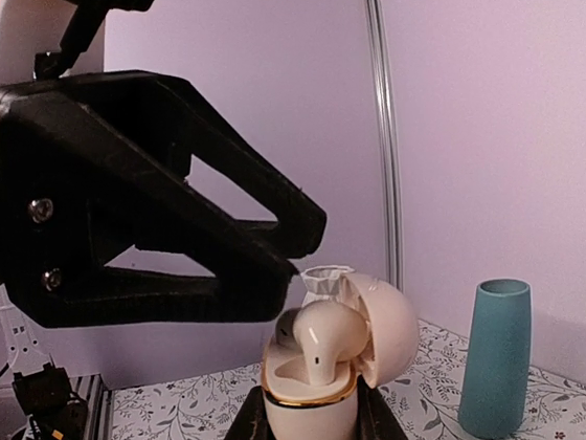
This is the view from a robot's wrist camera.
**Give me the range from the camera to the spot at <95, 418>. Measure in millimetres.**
483

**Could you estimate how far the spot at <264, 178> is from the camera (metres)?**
0.104

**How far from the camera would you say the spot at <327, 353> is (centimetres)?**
7.1

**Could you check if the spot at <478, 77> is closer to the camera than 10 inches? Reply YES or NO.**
NO

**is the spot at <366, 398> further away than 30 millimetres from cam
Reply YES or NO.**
YES

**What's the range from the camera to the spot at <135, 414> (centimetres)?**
50.9

